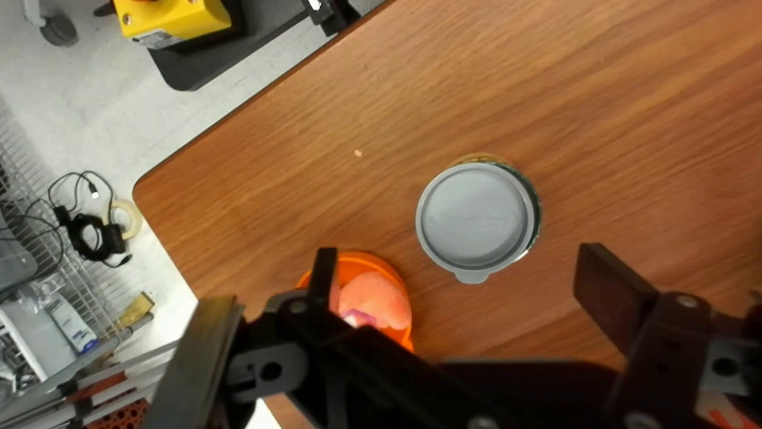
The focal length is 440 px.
Q1. Before I do anything, I need to know how wide the grey lid is. Report lengths in meters. Roughly is fine.
A1. 0.07

Q2. What distance is the grey lid from the camera at in meters? Roughly is fine.
A2. 0.25

